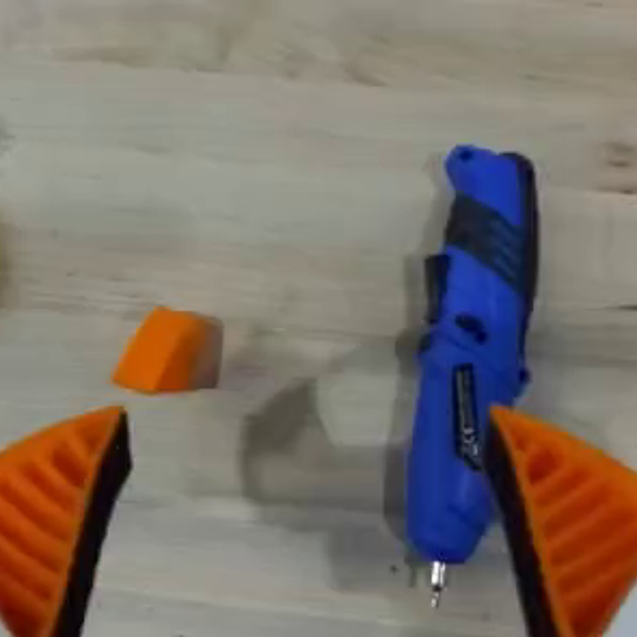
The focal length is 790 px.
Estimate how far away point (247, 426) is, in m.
0.418
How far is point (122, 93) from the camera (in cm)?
42.2
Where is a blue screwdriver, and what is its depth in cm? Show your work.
Location: (482, 268)
Edges: (454, 562), (492, 151)
Span in pixels = √((492 - 454)² + (562 - 151)²) = 413 px
Actual span ≈ 19.6 cm
Distance = focal length × actual span / span in pixels = 790 × 19.6 / 413 = 37.5 cm
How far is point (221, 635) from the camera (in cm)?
41.9
